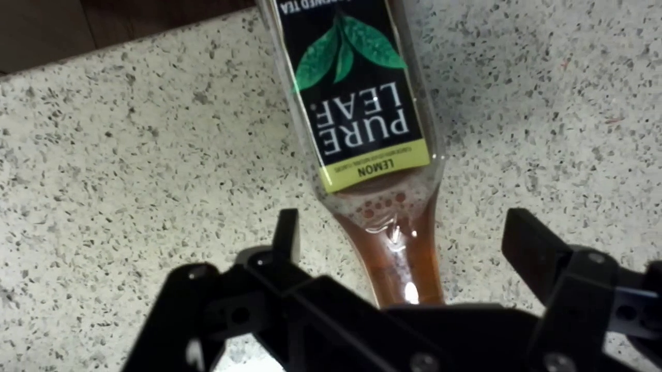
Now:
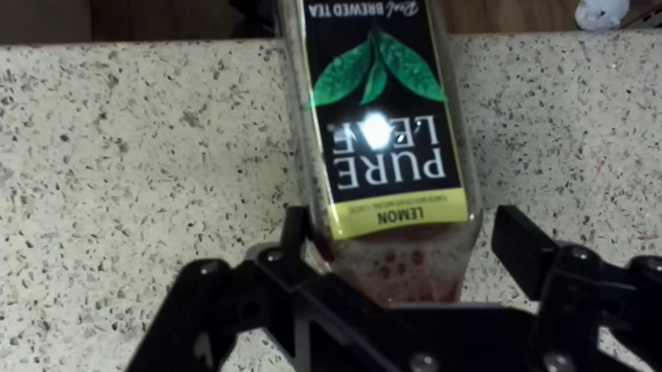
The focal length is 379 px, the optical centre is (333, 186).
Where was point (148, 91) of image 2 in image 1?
[161, 81]
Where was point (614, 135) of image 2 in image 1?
[579, 31]
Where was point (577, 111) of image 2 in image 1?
[542, 14]
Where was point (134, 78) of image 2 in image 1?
[146, 73]
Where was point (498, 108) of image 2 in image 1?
[465, 28]
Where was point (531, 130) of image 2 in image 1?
[498, 43]
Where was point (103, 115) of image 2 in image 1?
[132, 110]
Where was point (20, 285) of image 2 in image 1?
[113, 250]
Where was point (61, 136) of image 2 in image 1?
[105, 134]
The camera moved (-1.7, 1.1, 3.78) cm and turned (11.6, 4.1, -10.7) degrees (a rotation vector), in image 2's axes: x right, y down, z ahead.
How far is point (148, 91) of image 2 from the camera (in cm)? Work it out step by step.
Match in image 1: (161, 81)
Lens distortion: small
With the camera's turn undone = (161, 81) rotated by (-11.6, -4.1, 10.7) degrees = (151, 126)
Disparity in y = 126 − 91 = 35 px
Pixels from centre = 126 − 186 = -60 px
Depth = (focal length × move down − pixels from centre × move ahead) ÷ disparity = (379 × 1.1 − (-60) × 3.78) ÷ 35 = (416.9 − (-226.8)) ÷ 35 = 643.7 ÷ 35 = 18.4 cm
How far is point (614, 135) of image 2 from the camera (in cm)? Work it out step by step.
Match in image 1: (579, 31)
Lens distortion: small
With the camera's turn undone = (579, 31) rotated by (-11.6, -4.1, 10.7) degrees = (547, 160)
Disparity in x = 547 − 614 = -67 px
Pixels from centre = 547 − 333 = 214 px
Depth = (focal length × move right − pixels from centre × move ahead) ÷ disparity = (379 × (-1.7) − 214 × 3.78) ÷ (-67) = (-644.3 − 808.92) ÷ (-67) = -1453.22 ÷ (-67) = 21.7 cm
